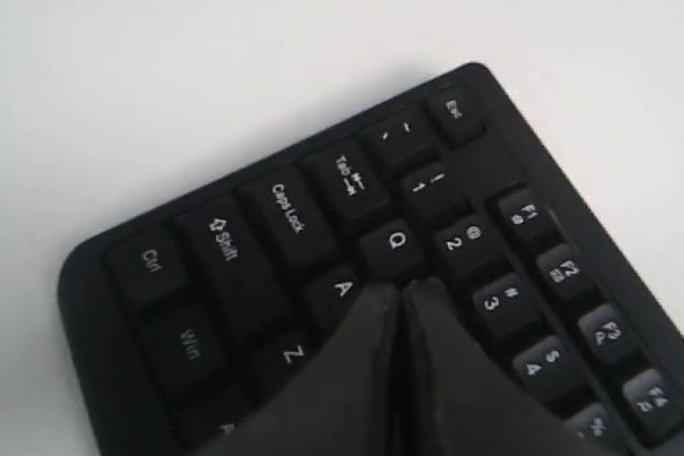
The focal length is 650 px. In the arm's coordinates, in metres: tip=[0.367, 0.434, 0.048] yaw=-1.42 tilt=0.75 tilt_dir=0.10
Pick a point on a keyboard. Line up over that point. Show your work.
Keyboard: pixel (197, 306)
Spot straight below the gripper: (377, 393)
Gap right in the picture ≈ -0.048 m
Gap up in the picture ≈ 0.019 m
Picture right, in the arm's axes = (cos(yaw), sin(yaw)) = (cos(-1.42), sin(-1.42)) = (0.150, -0.989)
Picture up, in the arm's axes = (-sin(yaw), cos(yaw)) = (0.989, 0.150)
Move = gap right × picture right + gap up × picture up = -0.048 × (0.150, -0.989) + 0.019 × (0.989, 0.150) = (0.012, 0.050) m
Target = tip + move = (0.367, 0.434) + (0.012, 0.050) = (0.379, 0.484) m
Distance to move = √(0.012² + 0.050²) = 0.051 m
Lined up before the move (within 0.02 m)? 0.051 ≥ 0.02, so no
